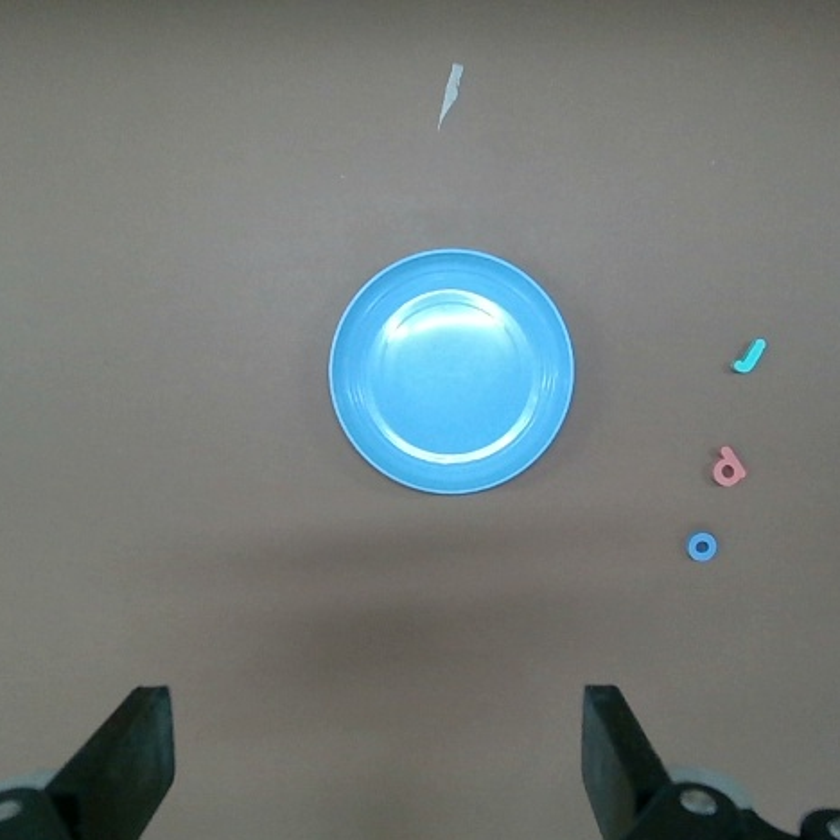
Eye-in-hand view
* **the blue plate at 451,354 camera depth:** 22.9 in
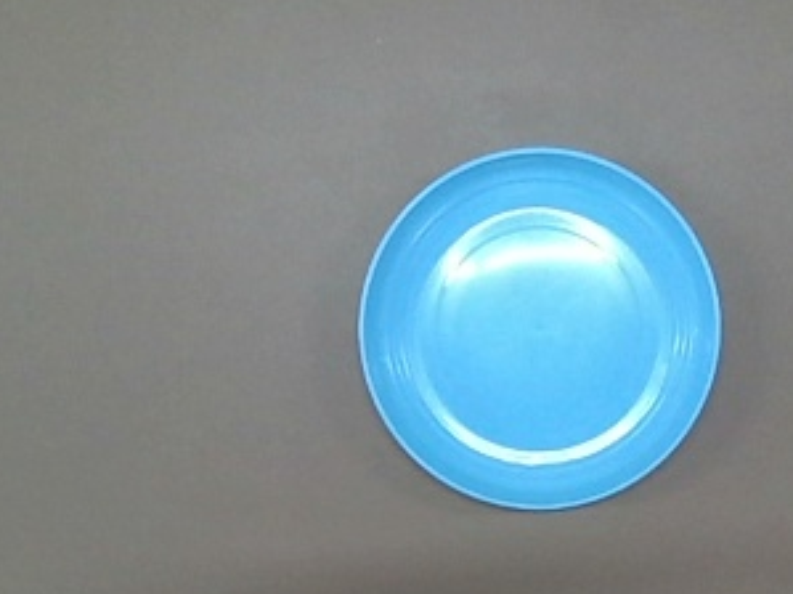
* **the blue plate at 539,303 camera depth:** 22.9 in
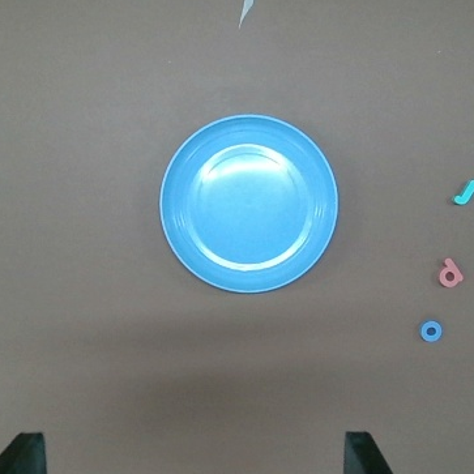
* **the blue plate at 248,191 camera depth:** 22.9 in
